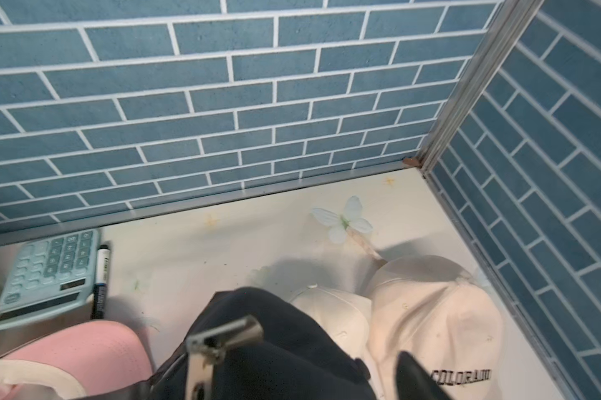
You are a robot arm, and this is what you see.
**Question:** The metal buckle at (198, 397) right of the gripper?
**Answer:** Nope.

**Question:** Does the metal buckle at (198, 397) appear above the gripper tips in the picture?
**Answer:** Nope.

